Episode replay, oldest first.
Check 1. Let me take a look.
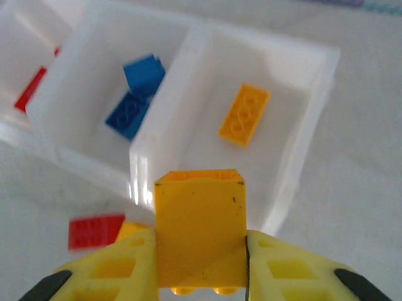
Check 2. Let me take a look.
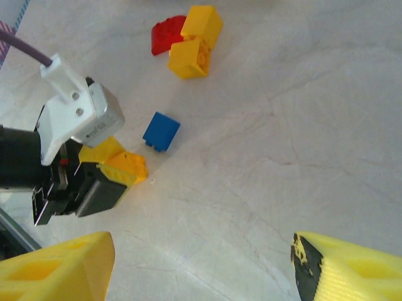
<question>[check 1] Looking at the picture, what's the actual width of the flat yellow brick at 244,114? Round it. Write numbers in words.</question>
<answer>Three centimetres.</answer>
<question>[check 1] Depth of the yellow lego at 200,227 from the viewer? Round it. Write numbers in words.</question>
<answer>Nine centimetres.</answer>
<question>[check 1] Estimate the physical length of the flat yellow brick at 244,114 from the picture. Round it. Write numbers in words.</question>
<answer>Six centimetres.</answer>
